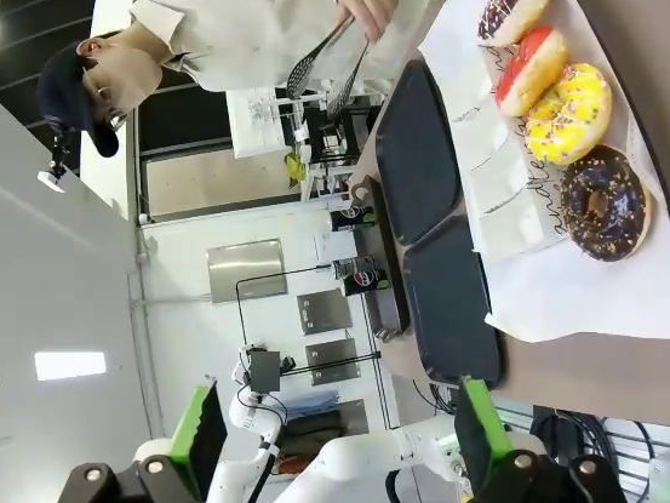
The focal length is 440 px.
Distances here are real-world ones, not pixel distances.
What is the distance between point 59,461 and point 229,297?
205.9 centimetres

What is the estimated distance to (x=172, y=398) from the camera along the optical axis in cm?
333.6

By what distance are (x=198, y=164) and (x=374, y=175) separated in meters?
3.124

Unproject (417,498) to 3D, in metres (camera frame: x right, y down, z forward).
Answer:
(0.697, 2.048, 3.207)

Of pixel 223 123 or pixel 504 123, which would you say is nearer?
pixel 504 123

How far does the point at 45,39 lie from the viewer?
9.638 feet

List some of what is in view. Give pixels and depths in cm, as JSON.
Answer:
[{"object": "donuts", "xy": [567, 113], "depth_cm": 29.4}]

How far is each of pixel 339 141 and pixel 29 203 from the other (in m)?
2.099

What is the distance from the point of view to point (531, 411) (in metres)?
0.747

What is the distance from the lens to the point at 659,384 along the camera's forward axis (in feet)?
0.948

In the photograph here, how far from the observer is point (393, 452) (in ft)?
3.259

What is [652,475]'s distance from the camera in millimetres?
422

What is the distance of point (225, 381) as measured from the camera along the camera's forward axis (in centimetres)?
344.2

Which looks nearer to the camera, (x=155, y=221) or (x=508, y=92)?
(x=508, y=92)

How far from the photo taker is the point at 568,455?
0.613m

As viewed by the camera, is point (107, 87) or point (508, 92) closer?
point (508, 92)

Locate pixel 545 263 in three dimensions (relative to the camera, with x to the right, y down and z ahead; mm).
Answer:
(220, 11, 423)

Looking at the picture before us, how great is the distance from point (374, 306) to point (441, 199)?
1.936 ft
